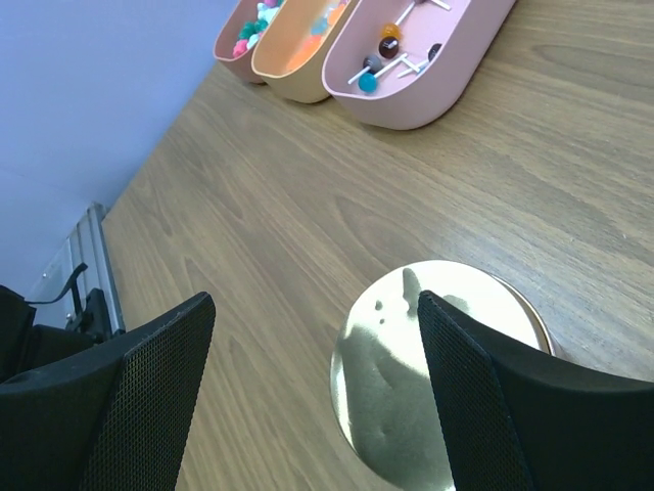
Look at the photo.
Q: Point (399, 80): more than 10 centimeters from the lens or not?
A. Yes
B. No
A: A
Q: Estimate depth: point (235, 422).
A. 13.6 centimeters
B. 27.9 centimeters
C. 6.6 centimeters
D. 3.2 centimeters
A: B
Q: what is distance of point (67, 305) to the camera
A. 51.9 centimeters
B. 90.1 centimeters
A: A
